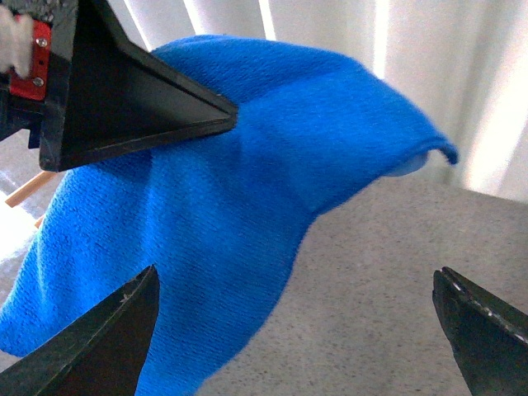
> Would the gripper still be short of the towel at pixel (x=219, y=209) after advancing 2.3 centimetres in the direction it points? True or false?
true
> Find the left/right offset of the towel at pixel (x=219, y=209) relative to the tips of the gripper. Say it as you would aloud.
three centimetres left
